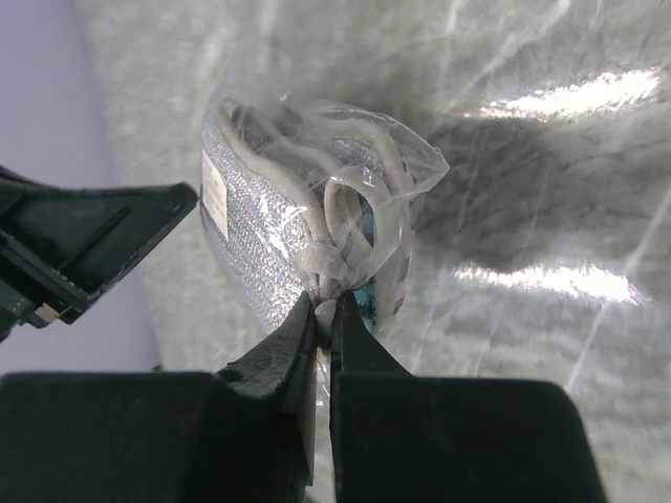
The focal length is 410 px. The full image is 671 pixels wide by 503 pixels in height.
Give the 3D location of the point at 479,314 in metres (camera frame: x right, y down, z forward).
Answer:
(0.070, 0.034, 0.212)

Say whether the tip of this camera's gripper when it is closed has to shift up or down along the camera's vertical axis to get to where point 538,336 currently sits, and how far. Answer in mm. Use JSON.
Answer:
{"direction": "down", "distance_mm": 22}

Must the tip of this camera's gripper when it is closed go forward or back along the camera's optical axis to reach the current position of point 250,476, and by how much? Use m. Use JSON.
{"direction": "back", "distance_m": 0.102}

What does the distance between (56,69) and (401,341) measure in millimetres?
673

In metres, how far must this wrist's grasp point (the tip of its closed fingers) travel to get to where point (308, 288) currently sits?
0.01

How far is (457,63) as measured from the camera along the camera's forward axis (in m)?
0.19

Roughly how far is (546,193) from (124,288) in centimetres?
69.0

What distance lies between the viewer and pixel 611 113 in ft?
0.49

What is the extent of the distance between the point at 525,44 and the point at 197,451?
0.19m

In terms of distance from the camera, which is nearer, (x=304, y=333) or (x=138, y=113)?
(x=304, y=333)

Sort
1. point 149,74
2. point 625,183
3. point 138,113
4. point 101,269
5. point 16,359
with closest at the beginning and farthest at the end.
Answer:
point 625,183 < point 101,269 < point 149,74 < point 138,113 < point 16,359

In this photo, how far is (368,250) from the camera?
0.14 metres

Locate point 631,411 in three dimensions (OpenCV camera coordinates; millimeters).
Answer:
(119, 67, 169)

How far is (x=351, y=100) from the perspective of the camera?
24.4 cm

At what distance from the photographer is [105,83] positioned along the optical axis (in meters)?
0.58

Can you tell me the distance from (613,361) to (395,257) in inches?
4.24

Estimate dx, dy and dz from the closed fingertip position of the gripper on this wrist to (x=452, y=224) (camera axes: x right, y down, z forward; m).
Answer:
(0.061, -0.031, 0.063)

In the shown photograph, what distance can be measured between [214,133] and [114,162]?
564 millimetres

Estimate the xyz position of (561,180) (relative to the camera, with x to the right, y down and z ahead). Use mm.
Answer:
(90, -28, 169)

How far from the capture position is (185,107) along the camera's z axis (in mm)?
407

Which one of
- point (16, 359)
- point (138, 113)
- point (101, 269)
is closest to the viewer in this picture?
point (101, 269)

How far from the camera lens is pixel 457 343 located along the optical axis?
0.745 ft

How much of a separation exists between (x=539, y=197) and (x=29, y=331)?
2.342ft

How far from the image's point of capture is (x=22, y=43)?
58.7 cm

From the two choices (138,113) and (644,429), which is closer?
(644,429)

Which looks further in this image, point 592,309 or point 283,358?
point 592,309

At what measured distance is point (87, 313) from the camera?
653mm
